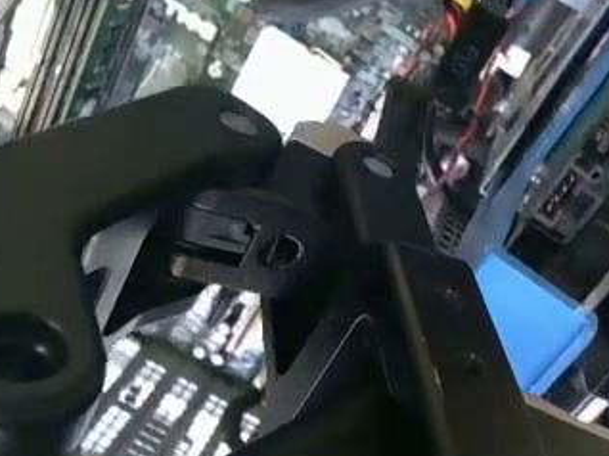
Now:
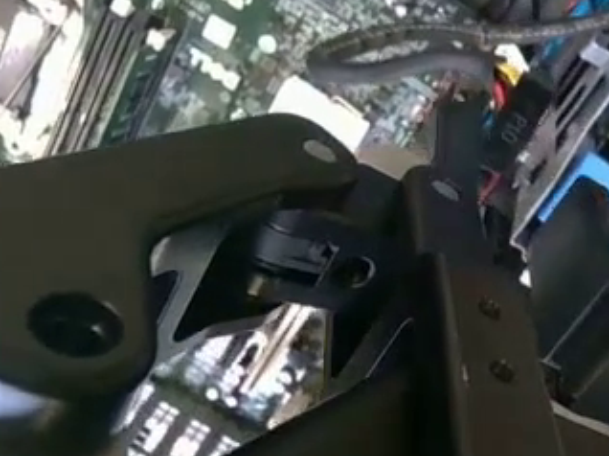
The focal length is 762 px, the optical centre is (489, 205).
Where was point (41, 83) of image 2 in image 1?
[14, 34]
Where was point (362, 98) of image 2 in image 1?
[342, 49]
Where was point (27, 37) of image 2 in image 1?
out of view
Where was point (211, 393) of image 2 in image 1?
[198, 352]
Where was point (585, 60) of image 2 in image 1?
[564, 5]
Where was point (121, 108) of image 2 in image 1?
[94, 60]
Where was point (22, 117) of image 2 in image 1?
out of view
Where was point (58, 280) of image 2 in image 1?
on the gripper
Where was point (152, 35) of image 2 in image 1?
out of view
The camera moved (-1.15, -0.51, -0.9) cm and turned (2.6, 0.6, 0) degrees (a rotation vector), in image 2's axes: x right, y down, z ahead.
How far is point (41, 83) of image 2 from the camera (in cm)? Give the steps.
Same point in image 1: (14, 34)
Lens distortion: too large to triangulate
Depth: about 37.7 cm
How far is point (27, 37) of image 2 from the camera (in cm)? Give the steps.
Same point in image 1: out of view, so can't triangulate
Depth: about 36.9 cm
